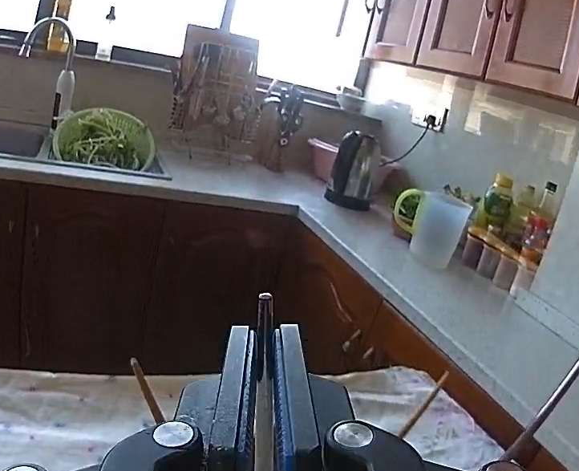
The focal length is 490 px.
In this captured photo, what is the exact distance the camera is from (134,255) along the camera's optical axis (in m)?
1.231

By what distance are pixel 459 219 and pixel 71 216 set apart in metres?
0.926

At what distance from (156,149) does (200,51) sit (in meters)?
0.340

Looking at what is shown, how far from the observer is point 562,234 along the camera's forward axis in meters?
0.945

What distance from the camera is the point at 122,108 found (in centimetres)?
157.2

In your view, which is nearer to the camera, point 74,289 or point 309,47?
point 74,289

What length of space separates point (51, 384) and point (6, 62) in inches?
51.63

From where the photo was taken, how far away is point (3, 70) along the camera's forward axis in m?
1.360

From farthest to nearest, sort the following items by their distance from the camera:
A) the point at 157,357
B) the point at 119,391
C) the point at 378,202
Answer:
the point at 378,202 → the point at 157,357 → the point at 119,391

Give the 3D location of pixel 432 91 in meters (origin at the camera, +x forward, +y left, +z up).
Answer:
(1.694, -0.524, 0.514)

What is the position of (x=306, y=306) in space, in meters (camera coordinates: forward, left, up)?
(1.256, -0.044, -0.180)

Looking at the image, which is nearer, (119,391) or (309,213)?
(119,391)

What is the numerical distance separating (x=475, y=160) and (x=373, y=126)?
2.055 ft

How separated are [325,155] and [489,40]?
70.2 cm

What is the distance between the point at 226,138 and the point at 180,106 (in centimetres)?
19.7

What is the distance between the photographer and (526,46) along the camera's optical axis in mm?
991

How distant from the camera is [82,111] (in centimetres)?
136.2

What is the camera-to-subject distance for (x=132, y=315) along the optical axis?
1296 mm

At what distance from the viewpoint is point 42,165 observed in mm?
1094

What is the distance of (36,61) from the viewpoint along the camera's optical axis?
54.87 inches

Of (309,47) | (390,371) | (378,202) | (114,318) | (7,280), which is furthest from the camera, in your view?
(309,47)

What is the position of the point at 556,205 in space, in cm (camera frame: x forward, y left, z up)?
(116.4, -70.1, 7.0)

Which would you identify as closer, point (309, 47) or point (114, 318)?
point (114, 318)
